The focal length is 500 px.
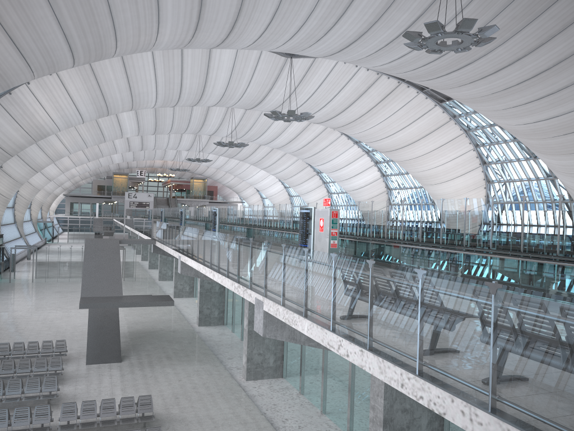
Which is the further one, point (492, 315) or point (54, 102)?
point (54, 102)

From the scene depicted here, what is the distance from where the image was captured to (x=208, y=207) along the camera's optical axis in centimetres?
4401

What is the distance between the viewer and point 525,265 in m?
9.57

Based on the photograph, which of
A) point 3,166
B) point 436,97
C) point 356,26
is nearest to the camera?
point 356,26

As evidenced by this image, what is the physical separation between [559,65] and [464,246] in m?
22.7

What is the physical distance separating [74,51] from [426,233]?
61.7 ft

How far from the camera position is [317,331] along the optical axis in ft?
23.6

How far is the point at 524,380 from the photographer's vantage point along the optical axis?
371cm

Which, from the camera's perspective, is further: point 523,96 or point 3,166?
point 3,166

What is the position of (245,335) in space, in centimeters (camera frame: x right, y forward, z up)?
(-166, 2007, -486)

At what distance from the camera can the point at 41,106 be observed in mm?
36756

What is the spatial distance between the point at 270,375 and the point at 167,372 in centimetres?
422

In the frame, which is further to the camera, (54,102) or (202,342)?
(54,102)

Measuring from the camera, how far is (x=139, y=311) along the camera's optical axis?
32562mm

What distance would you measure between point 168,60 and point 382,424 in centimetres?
3341

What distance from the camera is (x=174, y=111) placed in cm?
5688

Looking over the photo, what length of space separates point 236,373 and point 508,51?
23925mm

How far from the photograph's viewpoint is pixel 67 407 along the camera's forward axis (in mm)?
14615

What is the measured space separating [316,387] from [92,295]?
10.2m

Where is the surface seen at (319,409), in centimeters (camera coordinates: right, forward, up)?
(111, 1713, -668)

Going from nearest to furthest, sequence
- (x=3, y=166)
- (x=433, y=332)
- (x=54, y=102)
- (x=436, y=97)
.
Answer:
(x=433, y=332) → (x=54, y=102) → (x=436, y=97) → (x=3, y=166)

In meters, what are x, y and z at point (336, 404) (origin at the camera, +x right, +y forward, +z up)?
(1.58, 15.98, -6.08)

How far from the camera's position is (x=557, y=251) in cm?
1062
